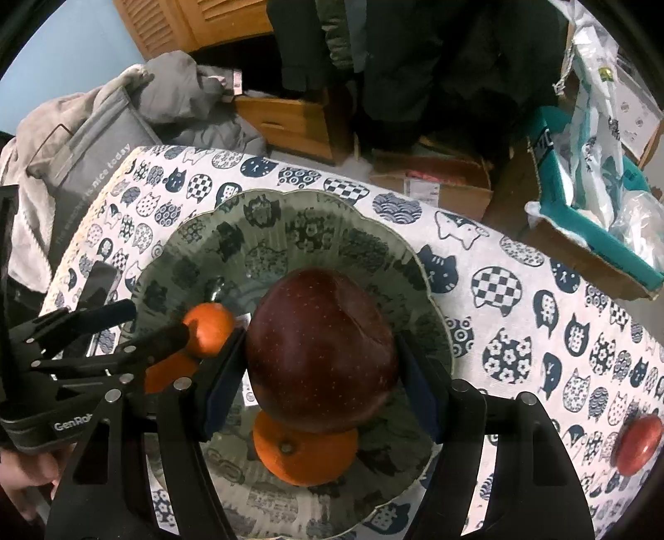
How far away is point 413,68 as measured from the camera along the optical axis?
0.253 m

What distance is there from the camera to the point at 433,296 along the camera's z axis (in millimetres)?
171

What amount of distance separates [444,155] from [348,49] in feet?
1.229

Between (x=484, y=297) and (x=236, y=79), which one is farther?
(x=236, y=79)

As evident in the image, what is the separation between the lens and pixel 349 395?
8.8cm

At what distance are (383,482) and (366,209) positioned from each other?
205 mm

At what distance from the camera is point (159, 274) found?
0.205 metres

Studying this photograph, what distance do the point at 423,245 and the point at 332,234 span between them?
7.2cm

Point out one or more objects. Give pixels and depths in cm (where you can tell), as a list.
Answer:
- red fruit (637, 445)
- cat-print cloth (539, 332)
- big dark red apple (321, 353): 8.8 cm
- bowl (290, 207): 21.5 cm

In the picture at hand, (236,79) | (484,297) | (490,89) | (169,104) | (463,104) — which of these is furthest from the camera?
(236,79)

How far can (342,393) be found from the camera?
87mm

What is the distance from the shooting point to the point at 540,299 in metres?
0.137

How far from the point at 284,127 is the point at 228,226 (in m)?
0.563

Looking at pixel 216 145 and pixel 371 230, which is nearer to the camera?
pixel 371 230

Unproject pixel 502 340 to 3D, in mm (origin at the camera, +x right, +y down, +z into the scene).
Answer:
(123, 49, 137)

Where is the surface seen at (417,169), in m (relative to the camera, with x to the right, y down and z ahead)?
(0.231, -0.238, 0.552)

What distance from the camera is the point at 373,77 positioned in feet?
0.927

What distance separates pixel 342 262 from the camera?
7.79 inches
